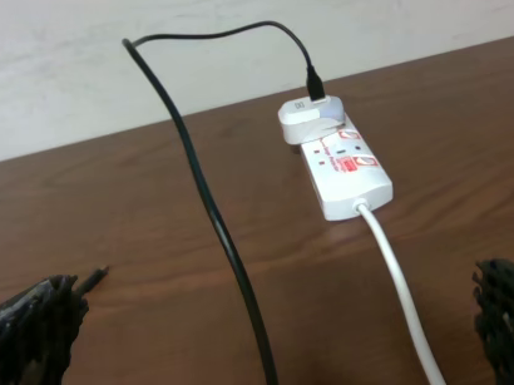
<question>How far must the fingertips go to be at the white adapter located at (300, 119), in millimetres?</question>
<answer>335mm</answer>
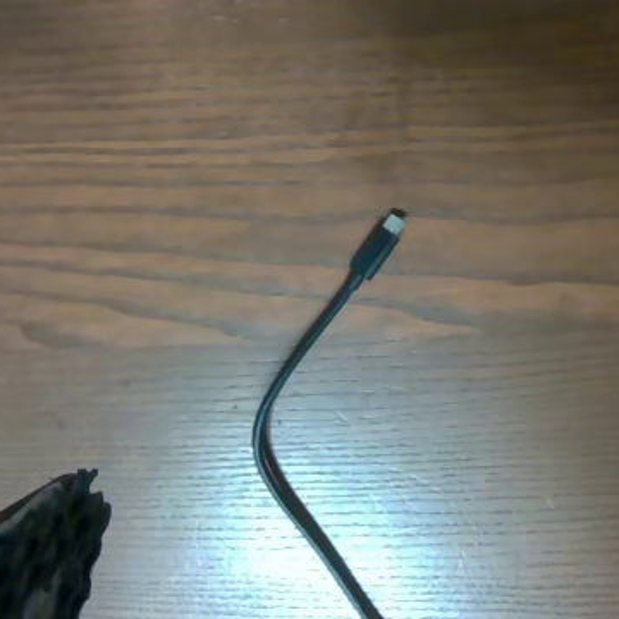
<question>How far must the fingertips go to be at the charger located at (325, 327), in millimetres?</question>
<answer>154mm</answer>
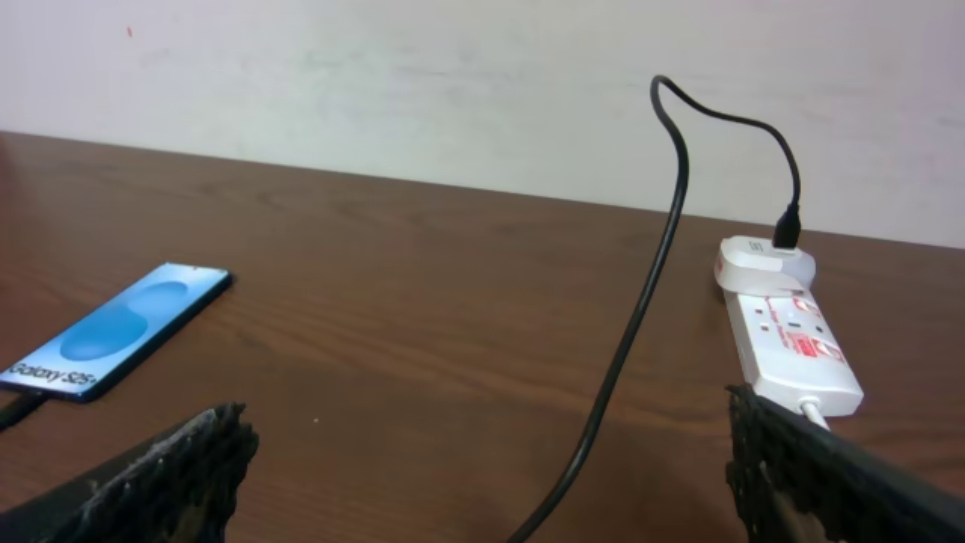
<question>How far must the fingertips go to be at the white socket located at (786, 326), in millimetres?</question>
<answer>344mm</answer>
